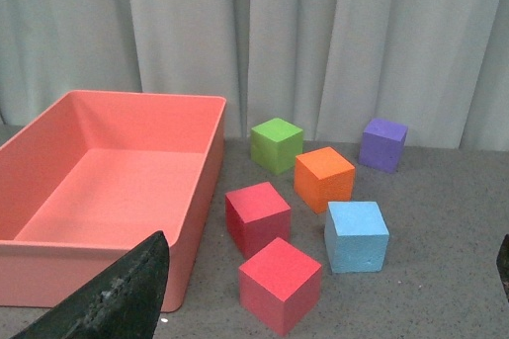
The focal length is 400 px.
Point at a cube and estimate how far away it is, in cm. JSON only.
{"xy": [280, 280], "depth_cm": 37.5}
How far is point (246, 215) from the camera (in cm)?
44.7
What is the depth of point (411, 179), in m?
0.64
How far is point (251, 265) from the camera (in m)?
0.39
